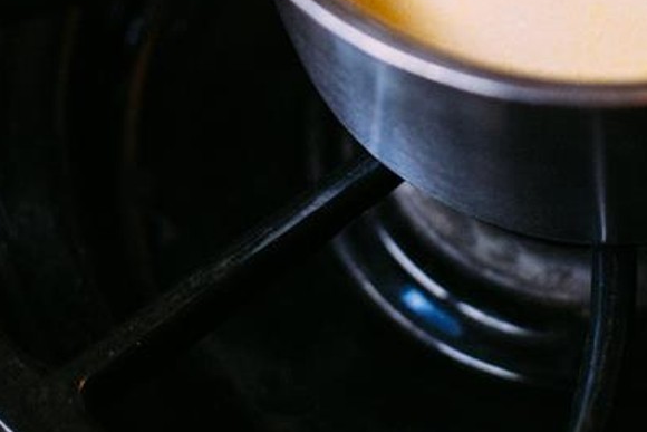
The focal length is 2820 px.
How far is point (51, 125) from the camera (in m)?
0.563
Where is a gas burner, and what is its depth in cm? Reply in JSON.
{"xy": [518, 285], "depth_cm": 55.6}
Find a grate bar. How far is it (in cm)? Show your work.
Position in the image: (233, 274)
Edges: (73, 383), (387, 170)
Size in pixels = √((387 − 73)² + (383 − 170)²) = 379 px
Physical size ≈ 6.9 cm
Depth = focal length × physical size / size in pixels = 2820 × 6.9 / 379 = 51.3 cm
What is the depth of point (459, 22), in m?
0.518
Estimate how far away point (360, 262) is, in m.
0.562
